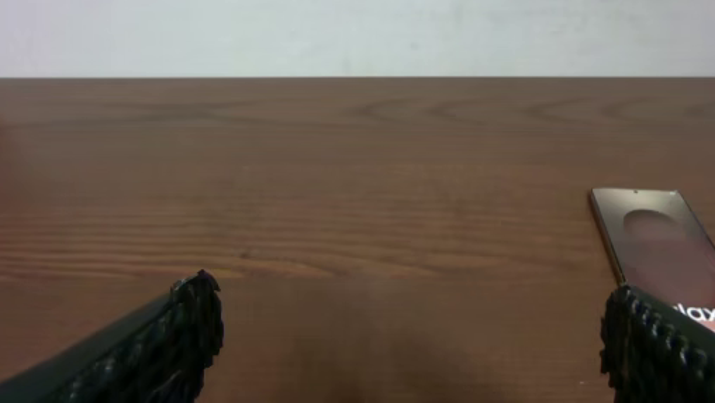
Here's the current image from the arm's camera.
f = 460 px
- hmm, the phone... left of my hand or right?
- right
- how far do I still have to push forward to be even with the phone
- approximately 19.1 cm
